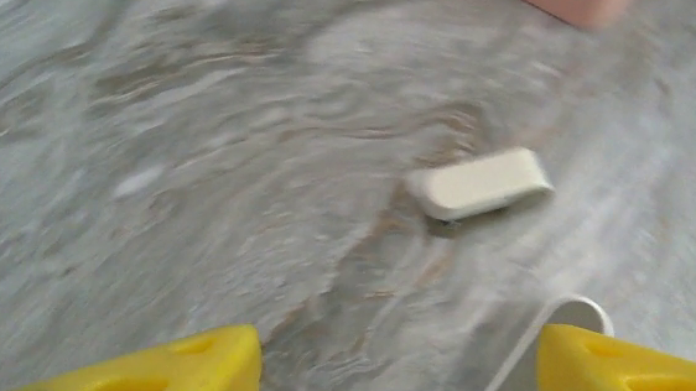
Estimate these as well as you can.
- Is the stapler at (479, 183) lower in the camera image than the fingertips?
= No
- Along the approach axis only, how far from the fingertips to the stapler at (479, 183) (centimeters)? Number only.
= 14
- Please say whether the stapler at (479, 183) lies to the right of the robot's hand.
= Yes
